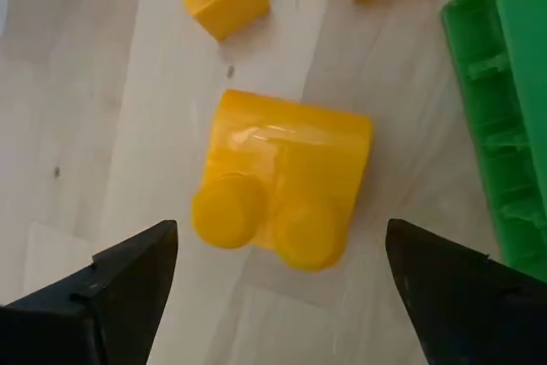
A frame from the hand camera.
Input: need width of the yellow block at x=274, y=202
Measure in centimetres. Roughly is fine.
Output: 6
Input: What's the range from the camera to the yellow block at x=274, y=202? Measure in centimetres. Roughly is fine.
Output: 13
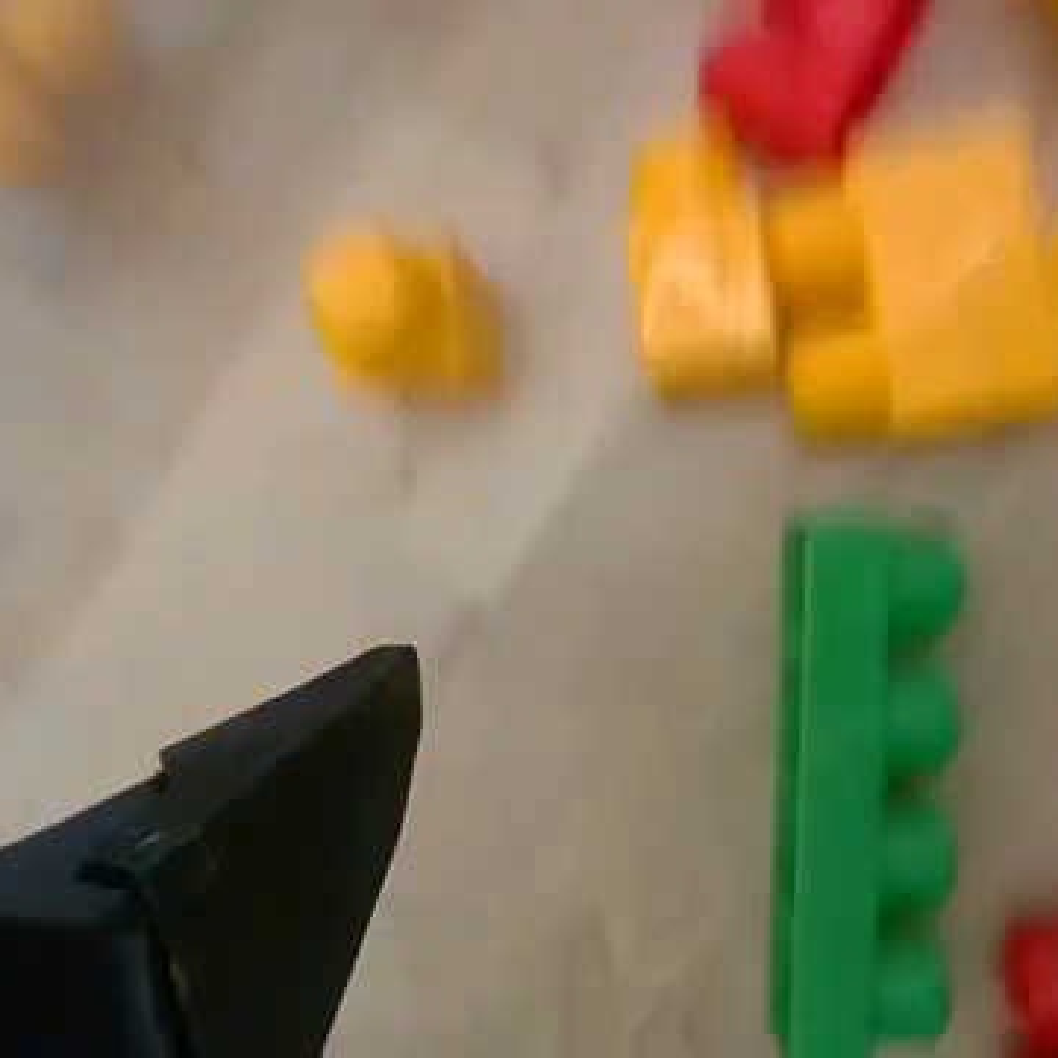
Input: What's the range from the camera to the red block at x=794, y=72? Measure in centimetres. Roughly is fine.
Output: 21
